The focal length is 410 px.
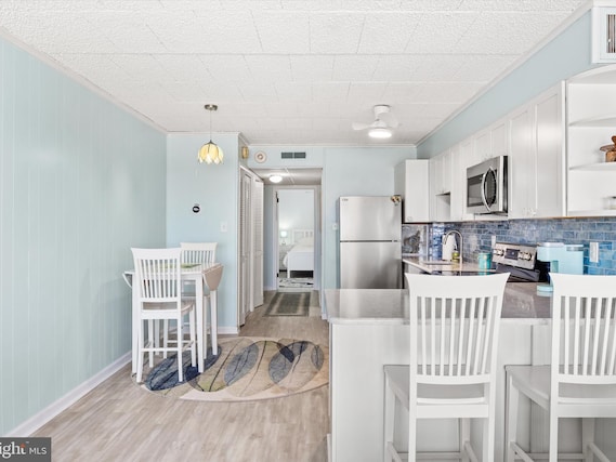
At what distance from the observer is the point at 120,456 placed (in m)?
2.32

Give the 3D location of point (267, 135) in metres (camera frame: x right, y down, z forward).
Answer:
(-0.49, -1.17, 5.06)

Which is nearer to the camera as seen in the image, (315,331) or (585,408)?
(585,408)

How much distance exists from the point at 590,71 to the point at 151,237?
4.11 m

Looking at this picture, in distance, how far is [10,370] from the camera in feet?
7.87

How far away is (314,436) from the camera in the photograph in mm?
2508

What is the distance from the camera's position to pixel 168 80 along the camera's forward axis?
3.19 meters

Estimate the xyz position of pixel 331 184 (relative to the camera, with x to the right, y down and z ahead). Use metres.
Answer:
(0.33, -0.63, 5.53)

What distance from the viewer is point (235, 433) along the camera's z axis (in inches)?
101

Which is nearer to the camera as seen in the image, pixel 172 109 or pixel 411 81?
pixel 411 81

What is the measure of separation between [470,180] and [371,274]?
199cm

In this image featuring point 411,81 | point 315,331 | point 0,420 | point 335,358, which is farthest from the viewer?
point 315,331

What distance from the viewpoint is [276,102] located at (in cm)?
369

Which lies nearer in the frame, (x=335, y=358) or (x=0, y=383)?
(x=335, y=358)

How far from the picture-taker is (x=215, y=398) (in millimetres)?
3048

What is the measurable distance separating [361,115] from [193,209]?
231cm

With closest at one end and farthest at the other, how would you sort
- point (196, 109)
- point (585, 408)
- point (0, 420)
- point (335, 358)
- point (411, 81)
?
point (585, 408) → point (335, 358) → point (0, 420) → point (411, 81) → point (196, 109)

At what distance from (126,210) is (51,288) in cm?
128

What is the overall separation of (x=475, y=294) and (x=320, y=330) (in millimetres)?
3608

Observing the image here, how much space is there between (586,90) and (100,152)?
343 cm

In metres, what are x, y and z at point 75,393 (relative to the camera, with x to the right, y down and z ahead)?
(-1.68, 1.18, 3.04)

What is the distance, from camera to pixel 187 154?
5.03 m

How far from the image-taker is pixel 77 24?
2.32m
